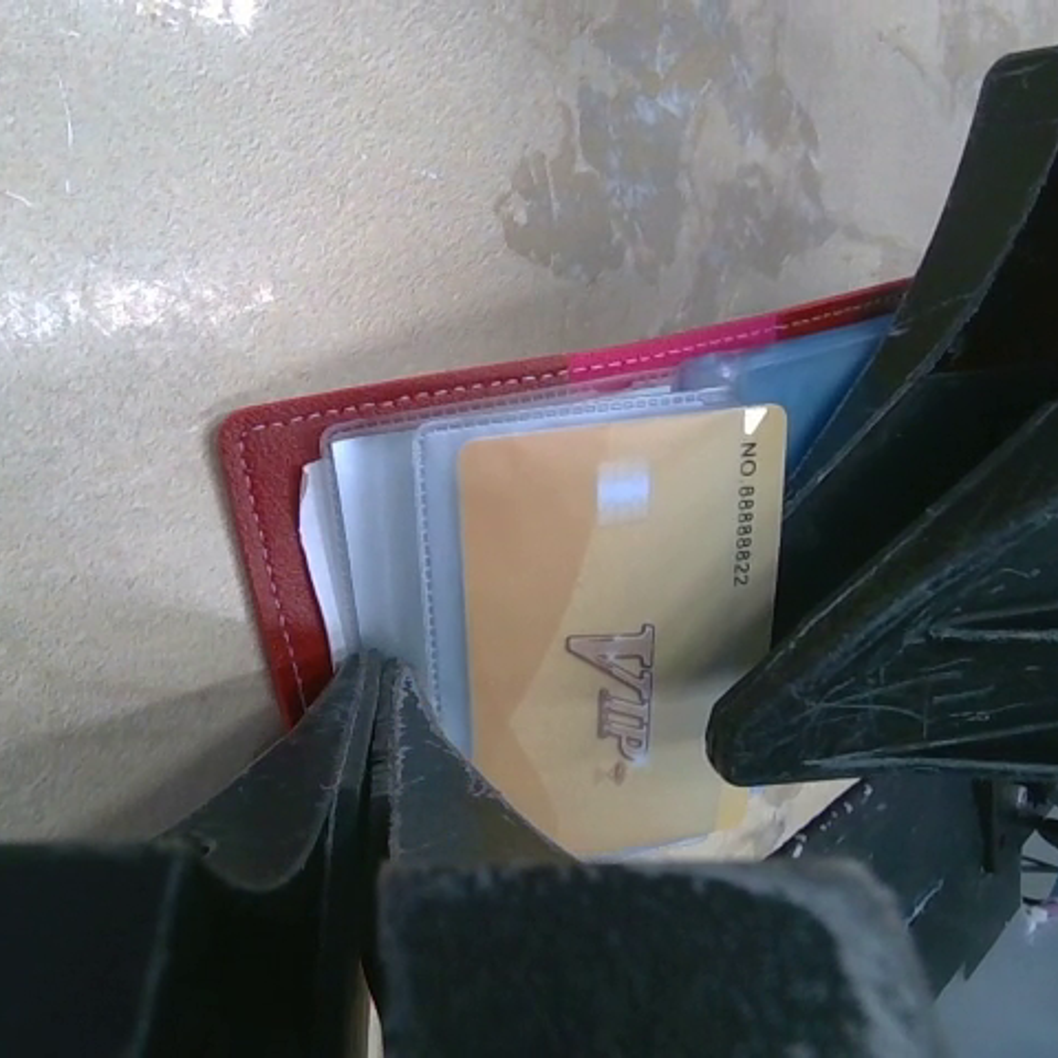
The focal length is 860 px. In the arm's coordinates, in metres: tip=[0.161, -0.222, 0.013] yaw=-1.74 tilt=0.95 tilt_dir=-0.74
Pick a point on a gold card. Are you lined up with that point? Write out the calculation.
Gold card: pixel (620, 541)
Where the gripper would land if it went straight down: (359, 671)
Error right in the picture ≈ 0.029 m
Error up in the picture ≈ 0.024 m
Picture right, in the arm's axes = (cos(yaw), sin(yaw)) = (cos(-1.74), sin(-1.74)) = (-0.168, -0.986)
Picture up, in the arm's axes = (-sin(yaw), cos(yaw)) = (0.986, -0.168)
Move = error right × picture right + error up × picture up = 0.029 × (-0.168, -0.986) + 0.024 × (0.986, -0.168) = (0.019, -0.033) m
New position = tip + move = (0.161, -0.222) + (0.019, -0.033) = (0.180, -0.255) m
Length of the move = √(0.019² + (-0.033)²) = 0.038 m
Lined up (within 0.02 m)? 0.038 ≥ 0.02, so no
